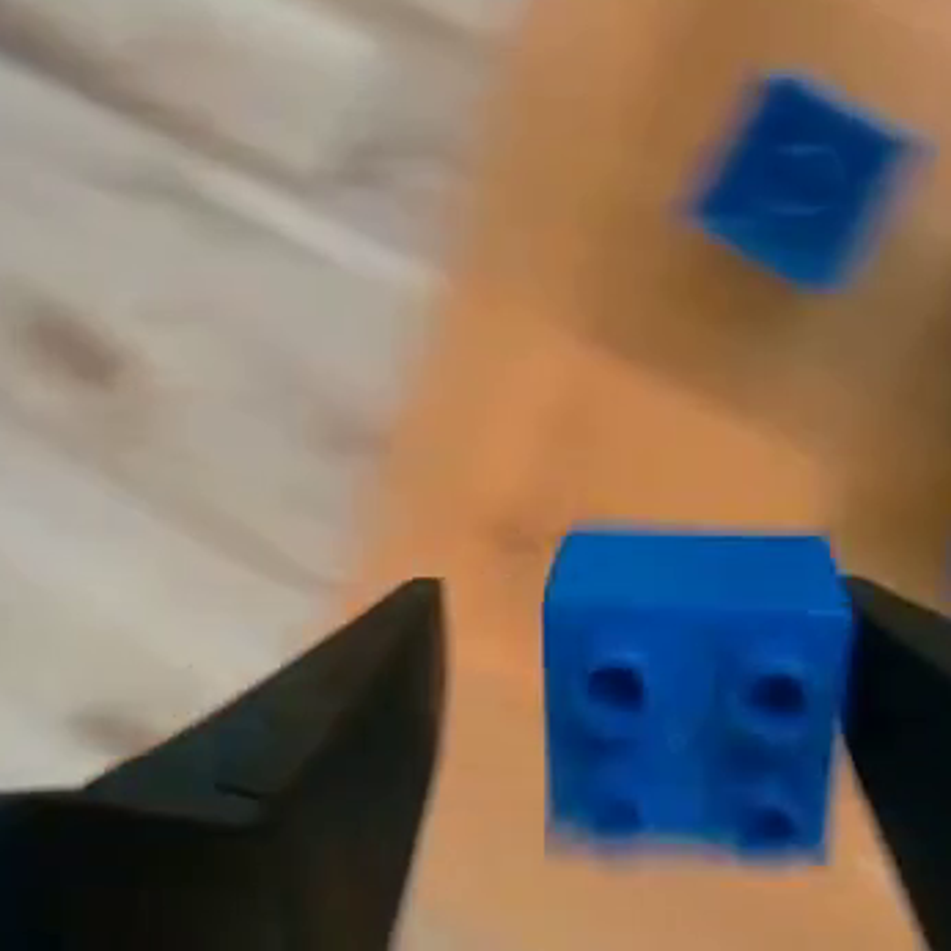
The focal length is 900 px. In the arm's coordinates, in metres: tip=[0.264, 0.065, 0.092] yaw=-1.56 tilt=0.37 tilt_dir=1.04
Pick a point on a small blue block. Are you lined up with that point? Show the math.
Small blue block: at (699, 628)
Going straight down, the gripper lands at: (647, 614)
Offset right in the picture ≈ 0.010 m
Offset up in the picture ≈ 0.006 m
Picture right, in the arm's axes = (cos(yaw), sin(yaw)) = (cos(-1.56), sin(-1.56)) = (0.011, -1.000)
Picture up, in the arm's axes = (-sin(yaw), cos(yaw)) = (1.000, 0.011)
Move = offset right · picture right + offset up · picture up = 0.010 · (0.011, -1.000) + 0.006 · (1.000, 0.011) = (0.006, -0.010) m
Goal = tip + move = (0.264, 0.065) + (0.006, -0.010) = (0.270, 0.055) m
Length of the move = √(0.006² + (-0.010)²) = 0.012 m
Lined up (within 0.02 m)? 0.012 < 0.02, so yes
